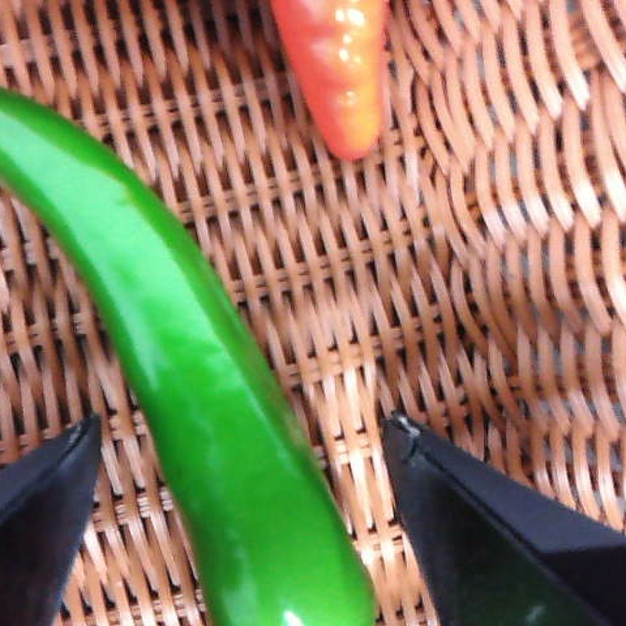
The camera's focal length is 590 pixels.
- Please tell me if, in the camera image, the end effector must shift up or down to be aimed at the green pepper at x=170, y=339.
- It has to go up to point at the green pepper at x=170, y=339.
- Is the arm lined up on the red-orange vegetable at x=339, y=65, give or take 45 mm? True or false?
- False
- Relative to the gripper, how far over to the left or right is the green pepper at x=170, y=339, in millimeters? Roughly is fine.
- 14 mm left or so.
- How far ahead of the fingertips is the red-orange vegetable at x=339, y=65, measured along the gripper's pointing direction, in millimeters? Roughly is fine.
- 22 mm ahead.
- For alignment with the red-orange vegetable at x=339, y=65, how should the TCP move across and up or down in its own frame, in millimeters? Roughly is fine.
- To line the gripper up with the red-orange vegetable at x=339, y=65 in its own frame, it should move 20 mm right and 77 mm up.
